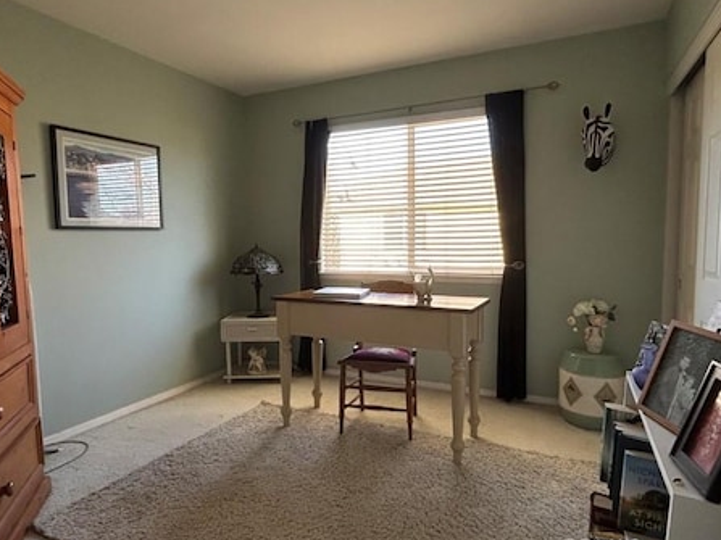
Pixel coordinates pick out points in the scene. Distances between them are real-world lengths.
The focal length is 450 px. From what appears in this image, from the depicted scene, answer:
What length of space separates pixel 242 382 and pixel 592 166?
3.11m

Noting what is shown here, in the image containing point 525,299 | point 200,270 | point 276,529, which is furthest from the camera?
point 200,270

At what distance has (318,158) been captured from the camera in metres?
3.87

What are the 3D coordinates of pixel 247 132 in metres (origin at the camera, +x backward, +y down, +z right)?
(-4.25, -1.28, -1.06)

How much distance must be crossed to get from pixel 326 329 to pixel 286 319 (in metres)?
0.30

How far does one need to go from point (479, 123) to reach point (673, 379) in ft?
8.53

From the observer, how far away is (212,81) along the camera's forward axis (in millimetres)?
3825

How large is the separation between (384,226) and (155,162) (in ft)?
5.99

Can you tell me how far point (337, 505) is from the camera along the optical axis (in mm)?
2020

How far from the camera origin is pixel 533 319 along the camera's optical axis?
3.27 metres

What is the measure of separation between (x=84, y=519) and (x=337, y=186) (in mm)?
2853

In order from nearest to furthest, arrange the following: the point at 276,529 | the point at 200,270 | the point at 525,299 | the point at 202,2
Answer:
the point at 276,529 < the point at 202,2 < the point at 525,299 < the point at 200,270

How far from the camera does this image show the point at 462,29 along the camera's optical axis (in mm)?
2918

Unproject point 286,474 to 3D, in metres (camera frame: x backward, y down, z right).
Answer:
(-2.28, 1.04, -0.38)

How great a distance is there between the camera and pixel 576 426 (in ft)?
9.36

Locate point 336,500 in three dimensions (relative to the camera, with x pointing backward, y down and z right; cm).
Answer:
(-206, 105, -11)

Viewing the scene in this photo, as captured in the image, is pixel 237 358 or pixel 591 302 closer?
pixel 591 302

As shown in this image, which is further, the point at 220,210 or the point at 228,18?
the point at 220,210

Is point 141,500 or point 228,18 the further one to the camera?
point 228,18

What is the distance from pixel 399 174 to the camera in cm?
367

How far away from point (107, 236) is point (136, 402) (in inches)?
47.3

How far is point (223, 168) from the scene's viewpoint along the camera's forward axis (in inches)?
159

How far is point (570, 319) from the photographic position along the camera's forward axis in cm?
307
